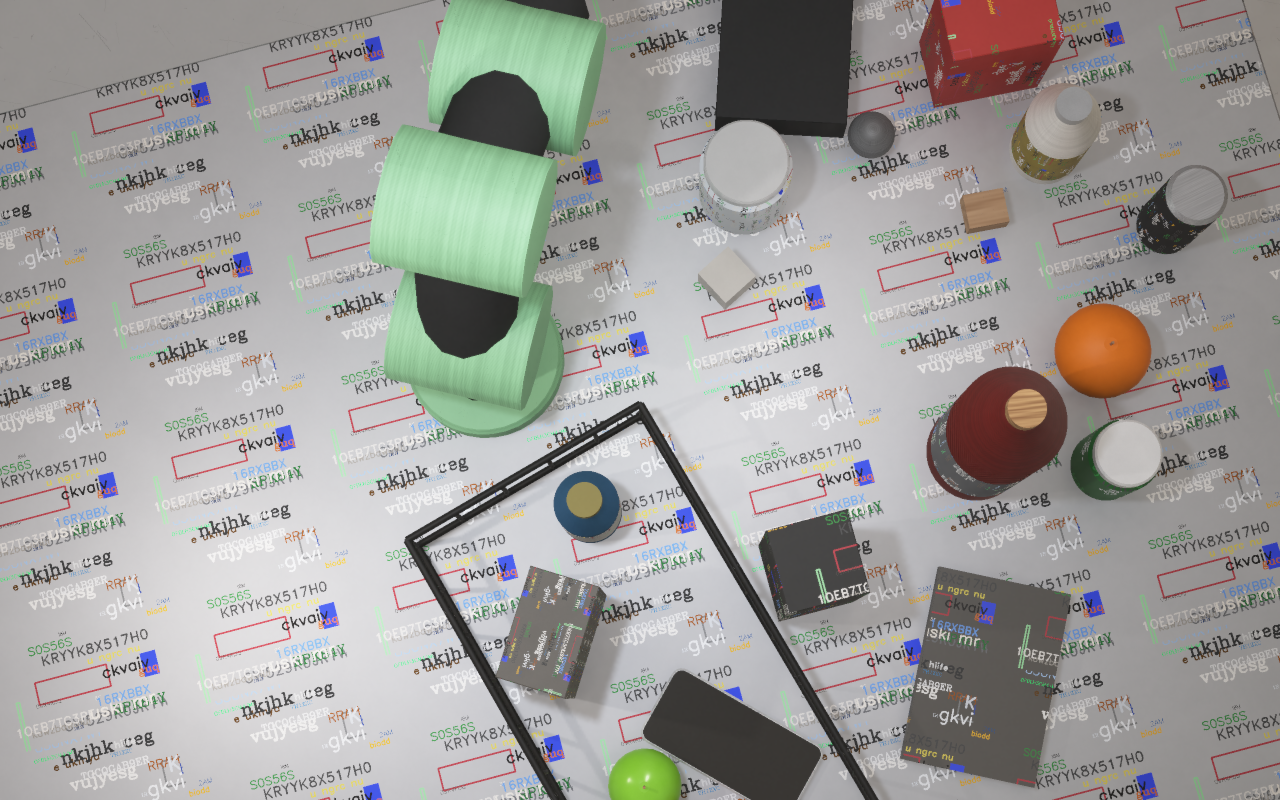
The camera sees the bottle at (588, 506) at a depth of 188 centimeters.
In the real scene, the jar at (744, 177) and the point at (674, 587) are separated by 37 centimeters, point to point.
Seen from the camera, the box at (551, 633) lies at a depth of 183 centimeters.
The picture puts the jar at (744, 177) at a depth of 192 centimeters.
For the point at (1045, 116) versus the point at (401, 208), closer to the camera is the point at (401, 208).
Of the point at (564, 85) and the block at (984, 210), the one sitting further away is the block at (984, 210).
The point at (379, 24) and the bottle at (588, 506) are 52 centimeters apart.
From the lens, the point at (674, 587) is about 200 centimeters away.
